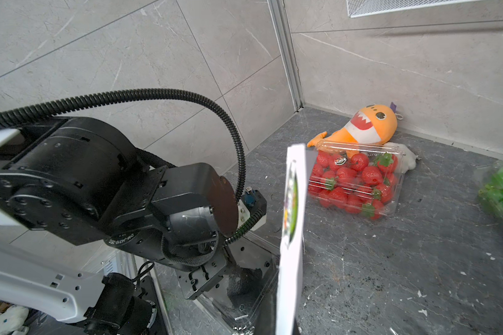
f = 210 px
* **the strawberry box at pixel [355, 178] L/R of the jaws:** right
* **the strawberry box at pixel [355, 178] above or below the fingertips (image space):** above
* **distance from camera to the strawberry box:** 446 mm
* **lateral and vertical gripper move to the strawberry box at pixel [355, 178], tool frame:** right: 160 mm, down: 100 mm
